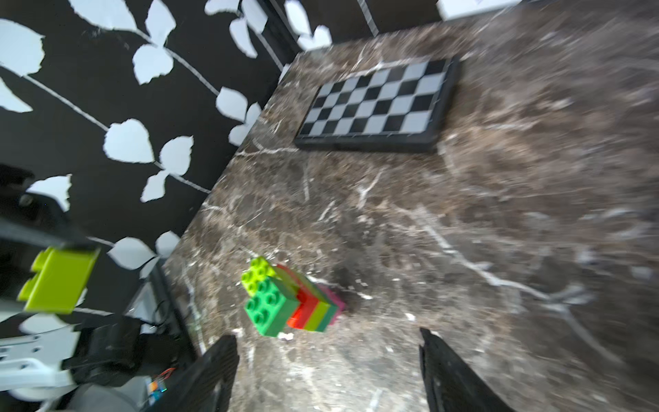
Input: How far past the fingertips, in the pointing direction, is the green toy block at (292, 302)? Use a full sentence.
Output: Moving straight along its axis, the tool tip reaches the level of the green toy block at (292, 302) after 0.071 meters.
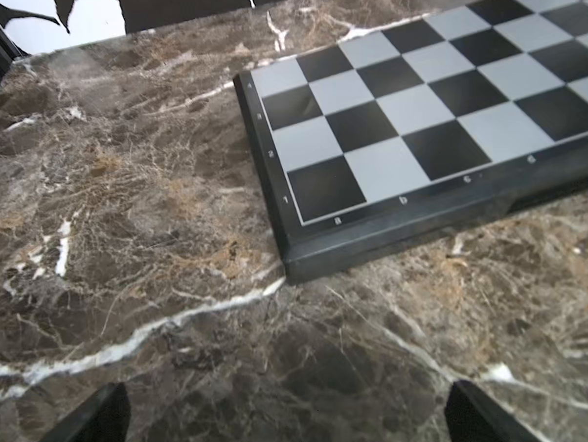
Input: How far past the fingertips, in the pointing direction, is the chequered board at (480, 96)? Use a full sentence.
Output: Moving straight along its axis, the tool tip reaches the level of the chequered board at (480, 96) after 0.125 meters.
